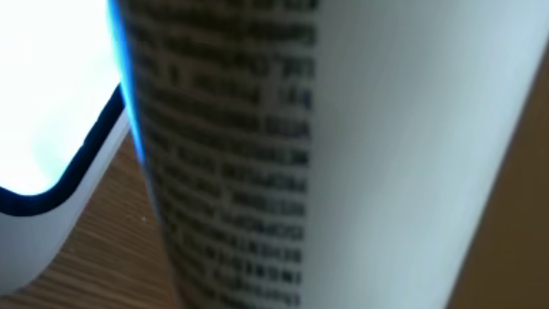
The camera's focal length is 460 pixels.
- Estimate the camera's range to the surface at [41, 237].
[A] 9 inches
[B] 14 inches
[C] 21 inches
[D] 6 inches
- [D]
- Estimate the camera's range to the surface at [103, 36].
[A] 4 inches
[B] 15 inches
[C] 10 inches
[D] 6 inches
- [D]
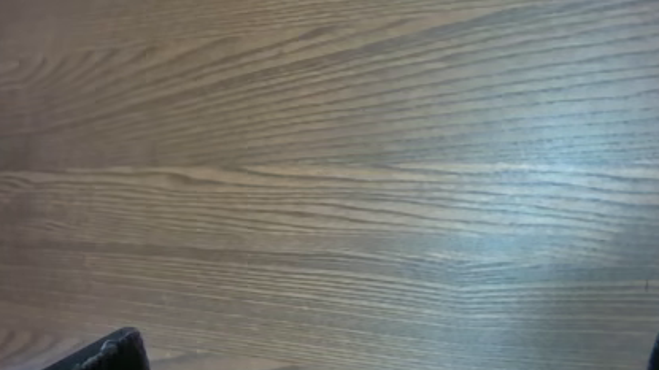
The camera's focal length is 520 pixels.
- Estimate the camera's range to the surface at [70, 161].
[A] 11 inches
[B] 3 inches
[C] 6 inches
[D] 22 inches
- [D]
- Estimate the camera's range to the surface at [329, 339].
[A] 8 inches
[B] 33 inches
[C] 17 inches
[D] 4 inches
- [C]
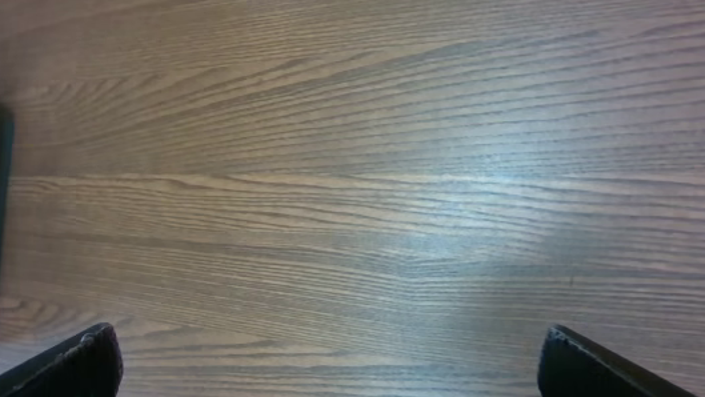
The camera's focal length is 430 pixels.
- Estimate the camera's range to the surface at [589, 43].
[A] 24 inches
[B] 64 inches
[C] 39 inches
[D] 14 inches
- [D]
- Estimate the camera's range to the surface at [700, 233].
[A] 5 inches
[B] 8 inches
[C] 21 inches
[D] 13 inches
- [D]
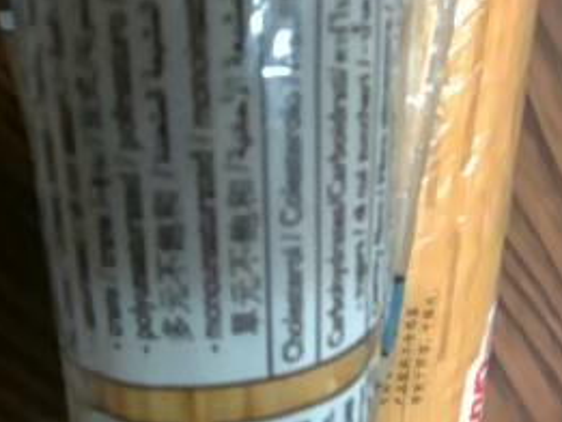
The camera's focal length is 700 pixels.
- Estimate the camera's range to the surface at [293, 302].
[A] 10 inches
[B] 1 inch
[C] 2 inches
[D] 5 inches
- [C]
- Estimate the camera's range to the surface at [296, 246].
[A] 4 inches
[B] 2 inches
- [B]
